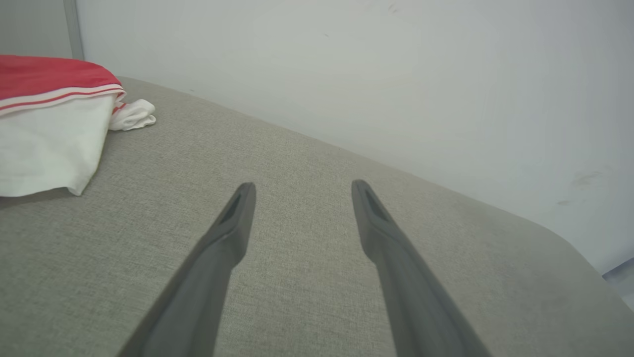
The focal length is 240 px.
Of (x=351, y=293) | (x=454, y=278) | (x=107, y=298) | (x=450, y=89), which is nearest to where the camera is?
(x=107, y=298)

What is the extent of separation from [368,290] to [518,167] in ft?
2.227

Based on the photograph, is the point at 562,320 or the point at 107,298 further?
the point at 562,320

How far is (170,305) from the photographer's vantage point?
56 millimetres

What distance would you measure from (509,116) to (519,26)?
0.677 feet

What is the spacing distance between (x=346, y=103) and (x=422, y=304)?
57.8 cm

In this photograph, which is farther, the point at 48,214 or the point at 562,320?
the point at 562,320

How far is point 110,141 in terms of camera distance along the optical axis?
0.277 meters

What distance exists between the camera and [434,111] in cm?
59.3

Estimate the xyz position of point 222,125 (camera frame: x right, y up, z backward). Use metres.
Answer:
(-0.152, 0.075, -0.394)

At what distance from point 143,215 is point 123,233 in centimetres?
2.3

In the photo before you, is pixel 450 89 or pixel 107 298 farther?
pixel 450 89

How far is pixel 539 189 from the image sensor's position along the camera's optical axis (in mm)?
697

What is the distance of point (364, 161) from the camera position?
46.7 cm

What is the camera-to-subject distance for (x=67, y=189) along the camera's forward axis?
21.4cm

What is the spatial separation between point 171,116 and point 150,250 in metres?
0.232

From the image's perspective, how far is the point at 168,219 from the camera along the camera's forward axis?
22.6 centimetres

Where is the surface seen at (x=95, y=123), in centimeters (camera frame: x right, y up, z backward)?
(-23.6, 5.2, -25.1)

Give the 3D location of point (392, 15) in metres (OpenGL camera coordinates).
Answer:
(0.159, 0.322, -0.491)

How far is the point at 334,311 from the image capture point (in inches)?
8.52

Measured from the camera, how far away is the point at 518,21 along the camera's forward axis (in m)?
0.477

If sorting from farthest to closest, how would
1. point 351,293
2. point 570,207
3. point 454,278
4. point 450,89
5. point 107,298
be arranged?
1. point 570,207
2. point 450,89
3. point 454,278
4. point 351,293
5. point 107,298

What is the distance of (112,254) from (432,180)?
0.720 m
